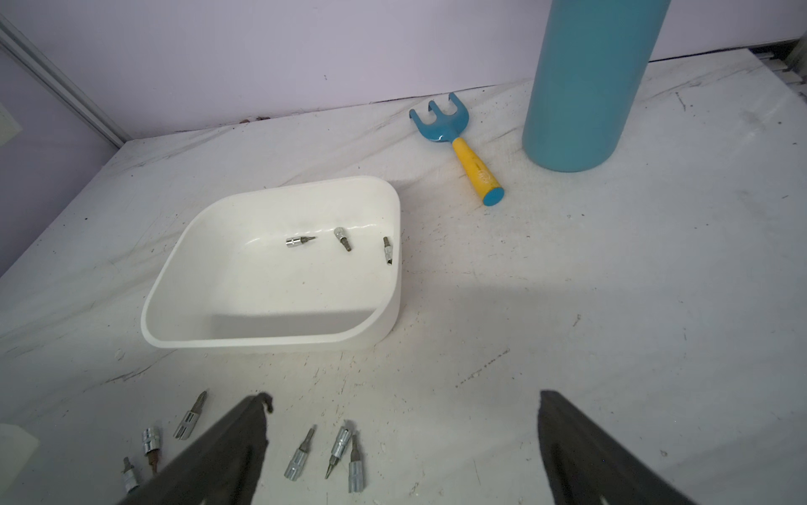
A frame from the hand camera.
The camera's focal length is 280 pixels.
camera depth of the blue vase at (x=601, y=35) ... 8.8 inches.
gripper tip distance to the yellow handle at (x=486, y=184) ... 10.3 inches.
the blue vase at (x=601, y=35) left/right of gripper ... Right.
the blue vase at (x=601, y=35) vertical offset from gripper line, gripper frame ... 5.0 inches up.
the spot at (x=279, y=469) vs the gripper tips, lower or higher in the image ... Lower.
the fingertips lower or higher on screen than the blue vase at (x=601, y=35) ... Lower.
